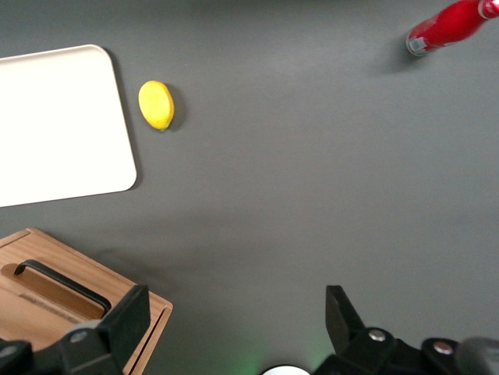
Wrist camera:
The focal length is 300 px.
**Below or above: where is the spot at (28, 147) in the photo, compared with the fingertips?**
The spot at (28, 147) appears above the fingertips in the photo.

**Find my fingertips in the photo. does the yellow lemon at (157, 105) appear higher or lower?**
In the photo, the yellow lemon at (157, 105) appears higher than the fingertips.

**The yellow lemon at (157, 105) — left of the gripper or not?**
Yes.

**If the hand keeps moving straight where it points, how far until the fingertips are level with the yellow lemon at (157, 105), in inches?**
15.2 inches along the approach axis.

